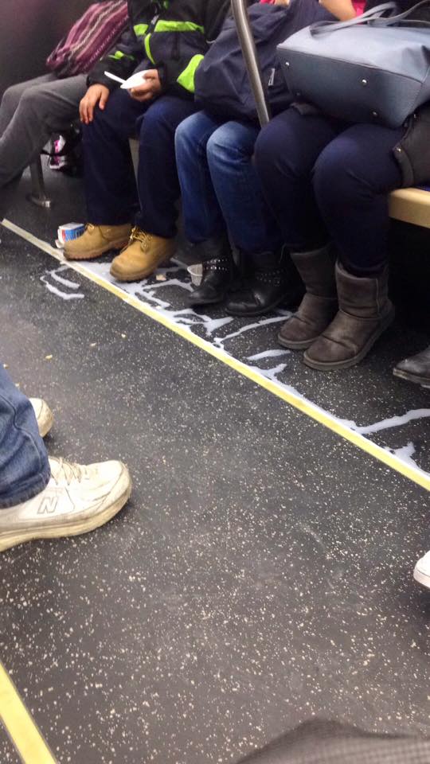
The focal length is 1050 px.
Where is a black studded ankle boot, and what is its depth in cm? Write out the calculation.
Pixel: (267, 286)
Endpoints: (229, 313), (293, 266)
Span in pixels = √((293 - 229)² + (313 - 266)²) = 79 px
Actual span ≈ 24.1 cm
Depth = focal length × actual span / span in pixels = 1050 × 24.1 / 79 = 320.3 cm
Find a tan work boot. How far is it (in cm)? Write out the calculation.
Pixel: (97, 241)
Endpoints: (64, 253), (130, 229)
Span in pixels = √((130 - 64)² + (253 - 229)²) = 70 px
Actual span ≈ 24.7 cm
Depth = focal length × actual span / span in pixels = 1050 × 24.7 / 70 = 370.5 cm
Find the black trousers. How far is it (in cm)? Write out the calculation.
Pixel: (119, 165)
Endpoints: (130, 221), (138, 102)
Span in pixels = √((138 - 130)² + (221 - 102)²) = 119 px
Actual span ≈ 40.0 cm
Depth = focal length × actual span / span in pixels = 1050 × 40.0 / 119 = 352.9 cm
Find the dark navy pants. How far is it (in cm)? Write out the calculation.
Pixel: (330, 185)
Endpoints: (280, 114), (384, 263)
Span in pixels = √((384 - 280)² + (263 - 114)²) = 182 px
Actual span ≈ 47.2 cm
Depth = focal length × actual span / span in pixels = 1050 × 47.2 / 182 = 272.3 cm
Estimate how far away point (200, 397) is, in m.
2.790
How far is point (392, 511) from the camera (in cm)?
239.7
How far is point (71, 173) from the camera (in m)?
4.565
